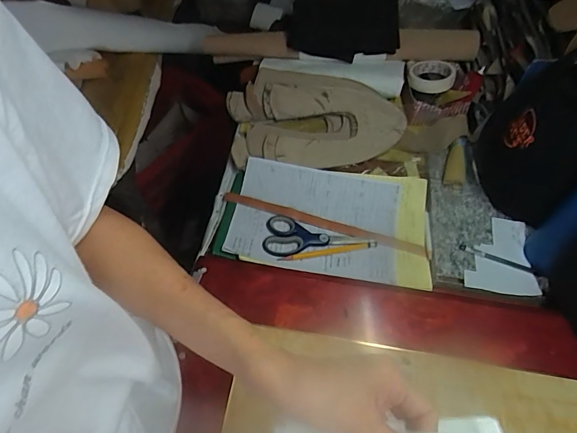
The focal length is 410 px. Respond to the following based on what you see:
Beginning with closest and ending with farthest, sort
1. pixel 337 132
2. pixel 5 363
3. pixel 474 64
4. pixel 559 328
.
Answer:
pixel 5 363 < pixel 559 328 < pixel 337 132 < pixel 474 64

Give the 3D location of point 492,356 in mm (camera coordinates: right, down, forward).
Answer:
(298, 204, 602)

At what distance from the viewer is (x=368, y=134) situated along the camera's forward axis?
863mm

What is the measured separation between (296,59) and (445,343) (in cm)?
66.4

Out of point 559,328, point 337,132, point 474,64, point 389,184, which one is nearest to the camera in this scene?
point 559,328

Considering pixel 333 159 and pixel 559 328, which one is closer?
pixel 559 328

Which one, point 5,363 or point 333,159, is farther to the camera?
point 333,159

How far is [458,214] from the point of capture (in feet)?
2.520

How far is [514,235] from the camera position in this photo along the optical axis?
0.746 metres

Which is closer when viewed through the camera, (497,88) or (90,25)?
(497,88)

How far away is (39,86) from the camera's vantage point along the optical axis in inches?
10.38

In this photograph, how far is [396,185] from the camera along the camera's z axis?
777 millimetres

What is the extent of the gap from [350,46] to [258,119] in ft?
0.900

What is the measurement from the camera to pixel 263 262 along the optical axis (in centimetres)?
67.6

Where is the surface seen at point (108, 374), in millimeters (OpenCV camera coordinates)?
(-129, 113, 292)

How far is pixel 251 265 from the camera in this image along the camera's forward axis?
2.181ft

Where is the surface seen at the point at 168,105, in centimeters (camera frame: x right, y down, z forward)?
(-47.6, -44.0, 161.6)

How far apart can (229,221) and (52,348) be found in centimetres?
50.5

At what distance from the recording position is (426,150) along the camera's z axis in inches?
33.27

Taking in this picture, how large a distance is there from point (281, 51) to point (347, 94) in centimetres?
18.1

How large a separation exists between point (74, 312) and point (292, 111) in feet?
2.347

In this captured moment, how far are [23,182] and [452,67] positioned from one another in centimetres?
95.0

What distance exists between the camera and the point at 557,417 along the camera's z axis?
563 millimetres
